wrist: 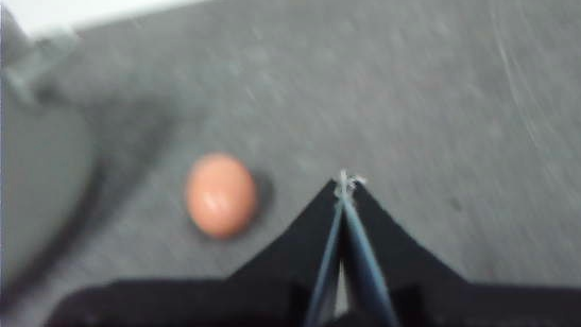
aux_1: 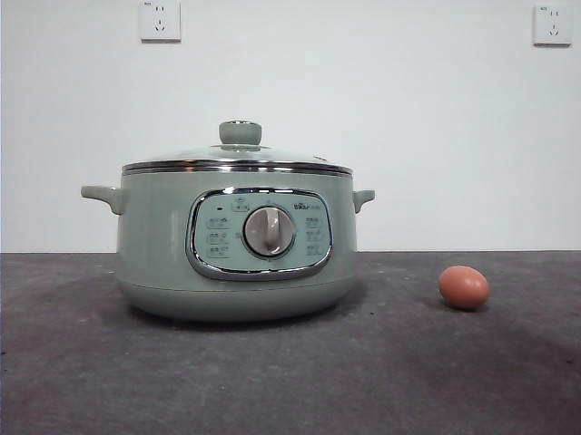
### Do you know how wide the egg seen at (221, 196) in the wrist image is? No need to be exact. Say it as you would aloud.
five centimetres

